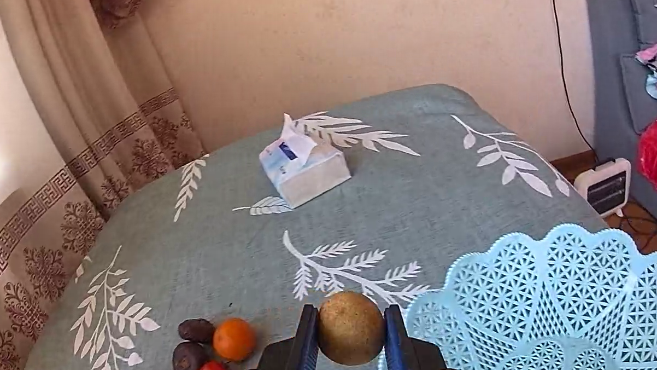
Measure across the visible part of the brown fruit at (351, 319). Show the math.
Physical size: about 2.6 cm
Edges: (351, 292), (351, 365)
Apparent size = 365 - 292 = 73 px
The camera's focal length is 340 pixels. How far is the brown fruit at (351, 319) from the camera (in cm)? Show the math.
Distance from the camera = focal length * physical size / apparent size = 340 * 2.6 / 73 = 12.1 cm
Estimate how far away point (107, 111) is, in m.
0.719
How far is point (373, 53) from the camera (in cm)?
107.7
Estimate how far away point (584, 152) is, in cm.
134.6
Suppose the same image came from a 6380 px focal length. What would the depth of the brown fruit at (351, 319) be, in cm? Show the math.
Distance from the camera = focal length * physical size / apparent size = 6380 * 2.6 / 73 = 227.2 cm
